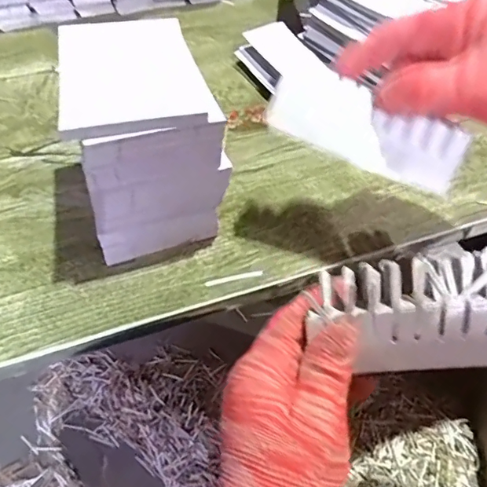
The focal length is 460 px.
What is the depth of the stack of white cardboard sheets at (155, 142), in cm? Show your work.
Endpoints: (145, 18), (144, 256)
Real size ≈ 16.1 cm
Size in pixels = sqrt((145 - 144)^2 + (256 - 18)^2) = 238 px
Depth = focal length * real size / size in pixels = 460 * 16.1 / 238 = 31.1 cm
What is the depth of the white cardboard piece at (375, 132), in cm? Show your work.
Endpoints: (276, 87), (458, 167)
Real size ≈ 12.0 cm
Size in pixels = sqrt((458 - 276)^2 + (167 - 87)^2) = 199 px
Depth = focal length * real size / size in pixels = 460 * 12.0 / 199 = 27.7 cm
